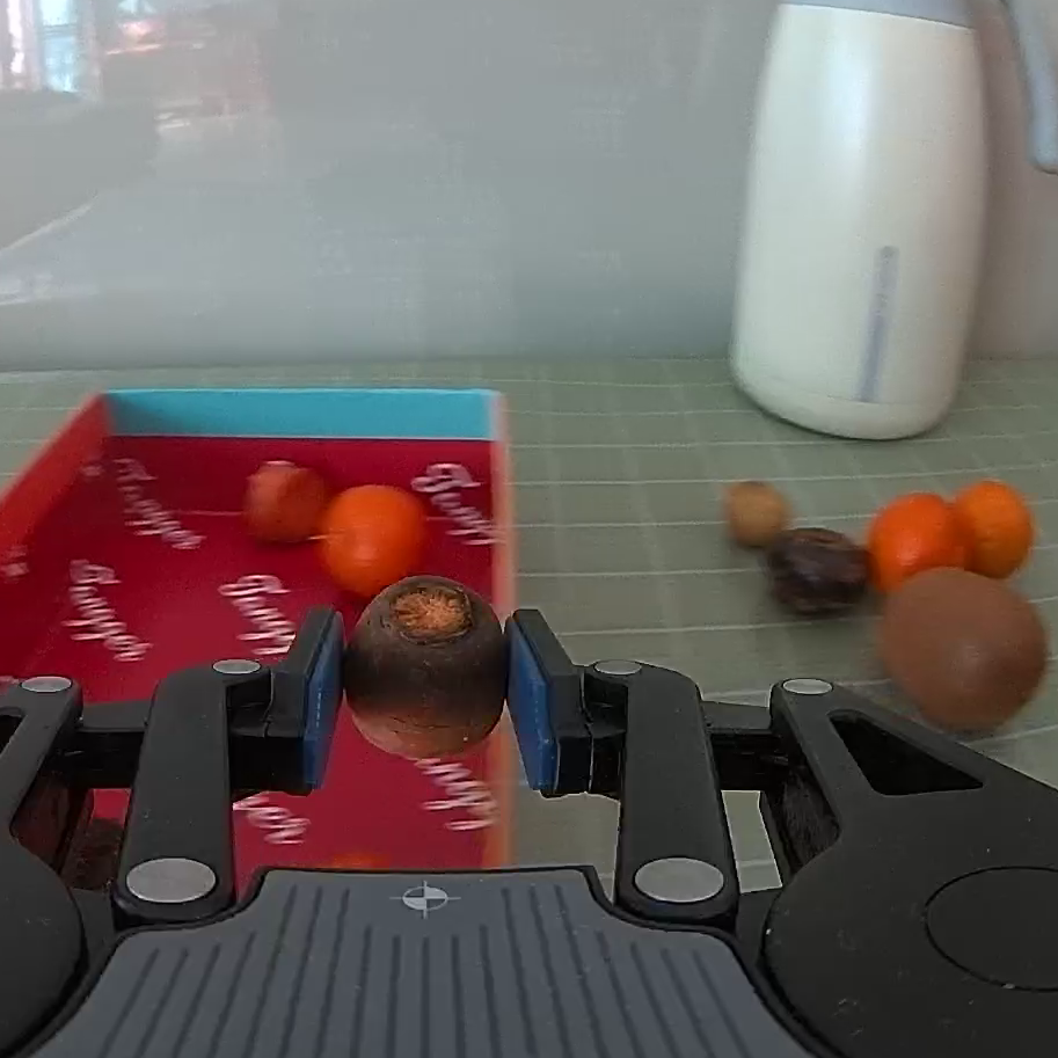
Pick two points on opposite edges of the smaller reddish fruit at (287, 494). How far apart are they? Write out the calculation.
True size ≈ 3.1 cm
Opposite edges: (279, 543), (293, 463)
Size in the image = √((293 - 279)² + (543 - 463)²) = 81 px
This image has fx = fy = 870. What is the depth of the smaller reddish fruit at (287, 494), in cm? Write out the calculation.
Distance from the camera = focal length · true size / size in the image = 870 · 3.1 / 81 = 33.3 cm
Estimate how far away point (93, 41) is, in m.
0.468
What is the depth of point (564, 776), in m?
0.098
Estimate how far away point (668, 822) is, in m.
0.069
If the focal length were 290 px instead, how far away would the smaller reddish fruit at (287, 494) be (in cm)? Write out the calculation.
Distance from the camera = focal length · true size / size in the image = 290 · 3.1 / 81 = 11.1 cm
